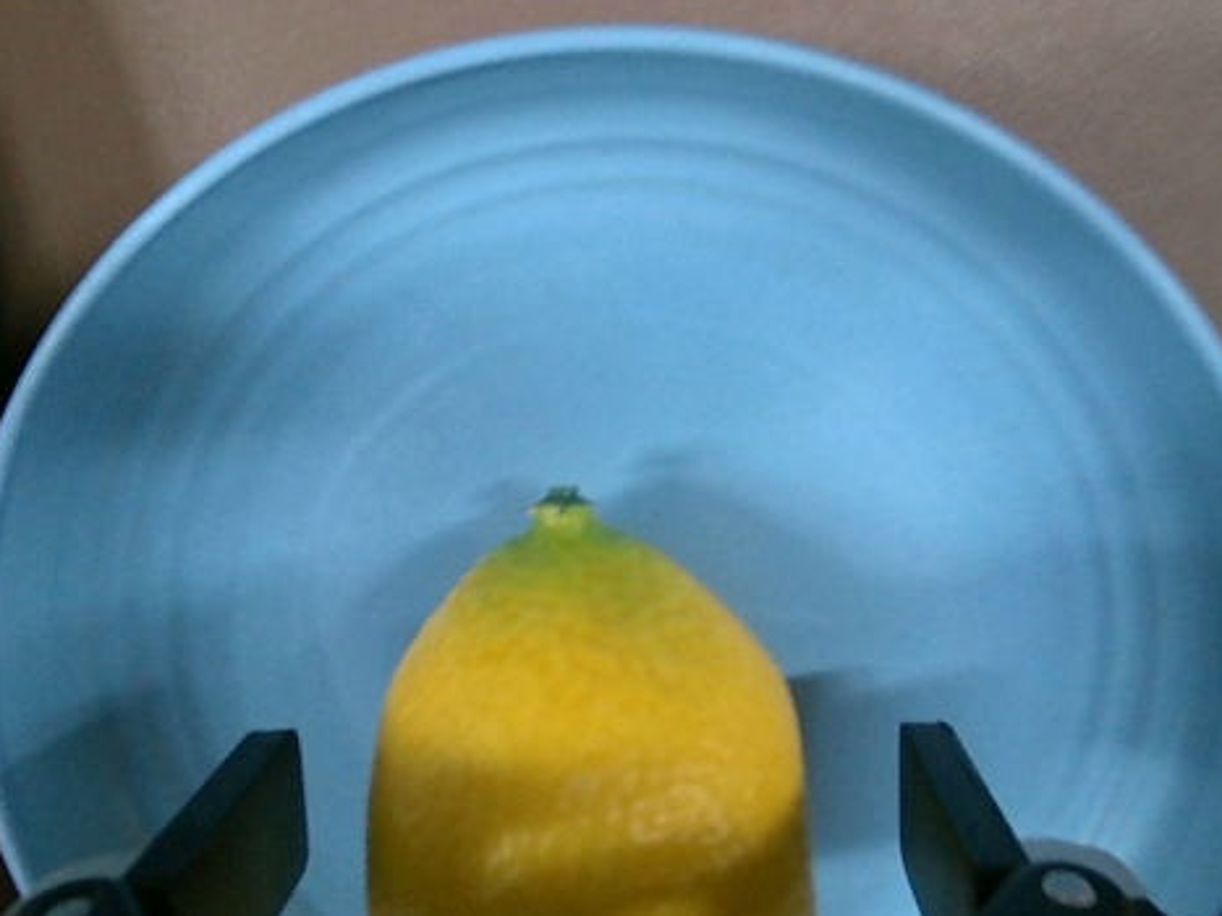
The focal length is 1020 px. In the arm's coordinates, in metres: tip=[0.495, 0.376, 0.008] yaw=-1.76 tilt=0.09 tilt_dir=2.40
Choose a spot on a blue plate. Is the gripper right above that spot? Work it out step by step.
Blue plate: pixel (731, 286)
Where the gripper would land: (611, 697)
Offset right in the picture ≈ 0.020 m
Offset up in the picture ≈ 0.073 m
Picture right, in the arm's axes = (cos(yaw), sin(yaw)) = (cos(-1.76), sin(-1.76)) = (-0.188, -0.982)
Picture up, in the arm's axes = (-sin(yaw), cos(yaw)) = (0.982, -0.188)
Move = offset right × picture right + offset up × picture up = 0.020 × (-0.188, -0.982) + 0.073 × (0.982, -0.188) = (0.068, -0.033) m
Target = tip + move = (0.495, 0.376) + (0.068, -0.033) = (0.563, 0.343) m
Distance to move = √(0.068² + (-0.033)²) = 0.076 m
Lined up (within 0.02 m)? 0.076 ≥ 0.02, so no
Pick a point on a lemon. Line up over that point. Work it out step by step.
Lemon: pixel (587, 799)
Where the gripper would land: (611, 697)
Offset right in the picture ≈ 0.002 m
Offset up in the picture ≈ 0.020 m, after correcting for the viewing angle (in raw pixels, the point is below the landing spot)
Picture right, in the arm's axes = (cos(yaw), sin(yaw)) = (cos(-1.76), sin(-1.76)) = (-0.188, -0.982)
Picture up, in the arm's axes = (-sin(yaw), cos(yaw)) = (0.982, -0.188)
Move = offset right × picture right + offset up × picture up = 0.002 × (-0.188, -0.982) + 0.020 × (0.982, -0.188) = (0.019, -0.006) m
Target = tip + move = (0.495, 0.376) + (0.019, -0.006) = (0.514, 0.370) m
Distance to move = √(0.019² + (-0.006)²) = 0.01992 m
Lined up already (within 0.02 m)? 0.01992 < 0.02, so yes
